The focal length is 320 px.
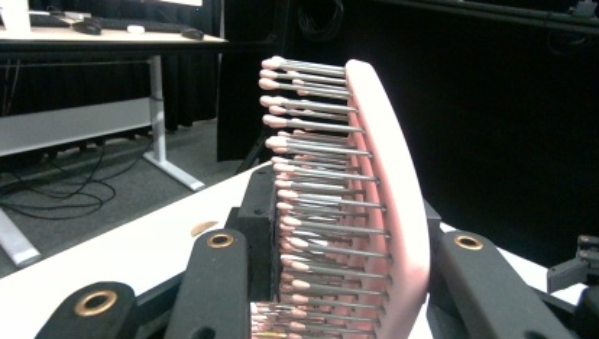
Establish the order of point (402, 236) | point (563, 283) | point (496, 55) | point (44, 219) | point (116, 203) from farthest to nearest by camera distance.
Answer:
point (116, 203)
point (44, 219)
point (496, 55)
point (563, 283)
point (402, 236)

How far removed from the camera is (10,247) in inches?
42.76

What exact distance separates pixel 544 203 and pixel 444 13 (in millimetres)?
736

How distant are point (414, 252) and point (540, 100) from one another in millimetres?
1243

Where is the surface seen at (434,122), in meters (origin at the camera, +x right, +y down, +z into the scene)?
(0.522, -0.181, 1.215)

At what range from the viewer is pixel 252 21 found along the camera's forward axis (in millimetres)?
1406

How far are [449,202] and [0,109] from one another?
1.895 metres

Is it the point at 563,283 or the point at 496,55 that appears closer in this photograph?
the point at 563,283

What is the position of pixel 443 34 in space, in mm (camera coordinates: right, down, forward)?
(509, -478, 1111)

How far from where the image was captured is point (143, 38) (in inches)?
40.92

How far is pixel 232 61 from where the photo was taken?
1489 mm

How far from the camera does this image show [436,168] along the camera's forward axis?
125.3cm

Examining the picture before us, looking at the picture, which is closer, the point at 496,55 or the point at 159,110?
the point at 496,55

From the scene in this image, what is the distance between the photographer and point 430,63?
1.163 meters

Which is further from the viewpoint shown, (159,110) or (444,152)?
(159,110)

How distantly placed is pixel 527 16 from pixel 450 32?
0.736ft

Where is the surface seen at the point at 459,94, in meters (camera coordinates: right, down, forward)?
(0.581, -0.271, 1.143)

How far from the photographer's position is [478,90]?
1.108 m

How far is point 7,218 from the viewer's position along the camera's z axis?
1196mm

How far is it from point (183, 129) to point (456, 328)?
2.338 meters

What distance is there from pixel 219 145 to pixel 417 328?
1.489 meters

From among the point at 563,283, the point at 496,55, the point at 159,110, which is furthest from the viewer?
the point at 159,110

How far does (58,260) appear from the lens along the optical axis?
1.115 ft
